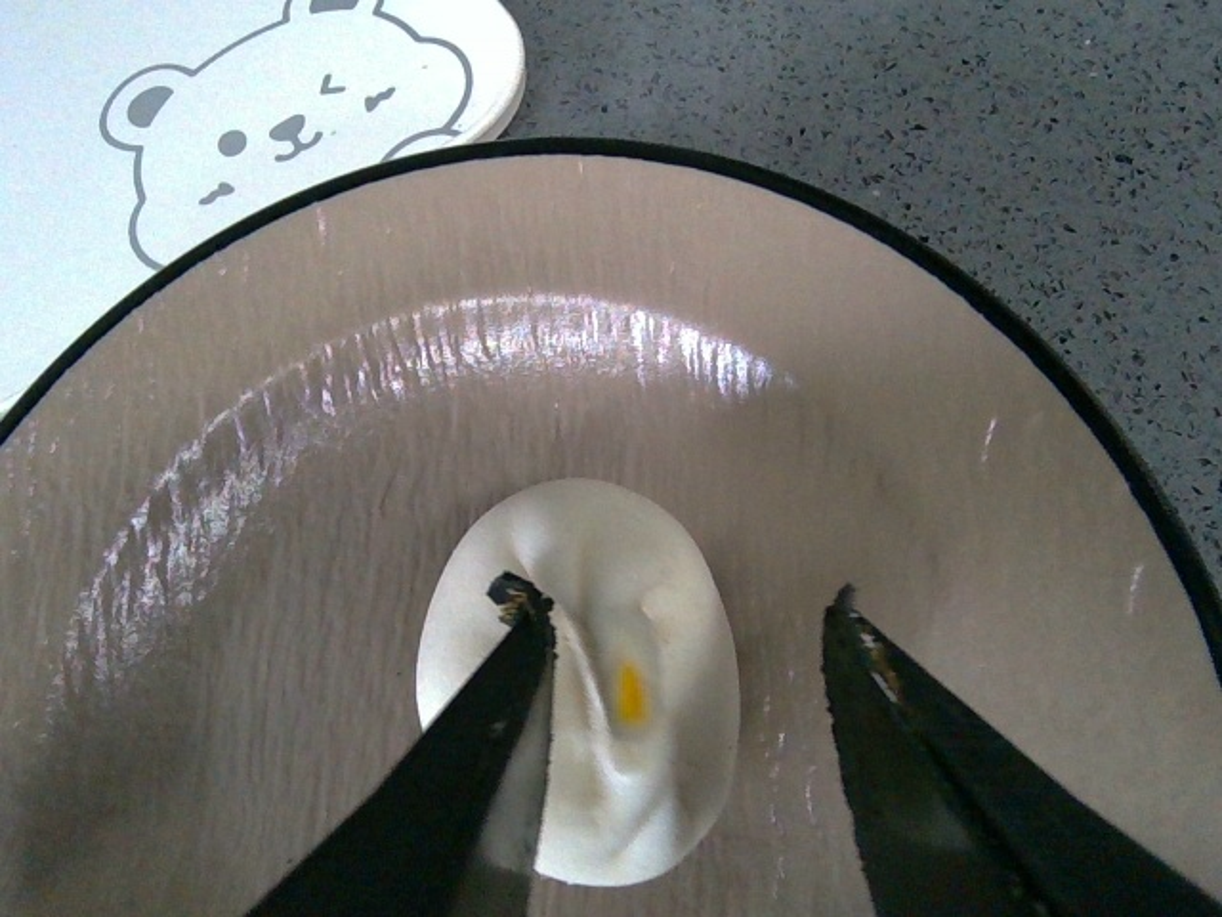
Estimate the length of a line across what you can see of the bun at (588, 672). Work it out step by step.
Real size: about 6.1 cm
Endpoints: (474, 524), (709, 828)
Size in the image = sqrt((709 - 474)^2 + (828 - 524)^2) = 384 px
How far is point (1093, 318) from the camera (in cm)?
17.1
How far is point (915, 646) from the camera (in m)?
0.123
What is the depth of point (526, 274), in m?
0.151
